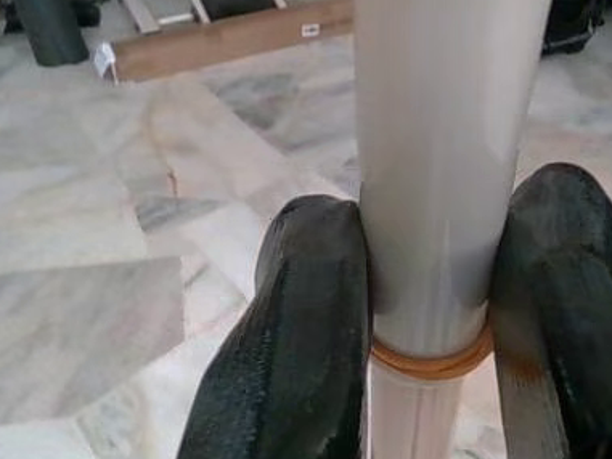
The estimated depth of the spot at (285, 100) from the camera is 56.3 inches.
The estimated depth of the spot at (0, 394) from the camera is 37.0 inches.
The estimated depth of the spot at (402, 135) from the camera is 3.0 inches.
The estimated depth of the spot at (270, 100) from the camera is 56.4 inches.
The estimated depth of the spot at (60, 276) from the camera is 42.6 inches.
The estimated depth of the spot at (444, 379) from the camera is 4.4 inches.
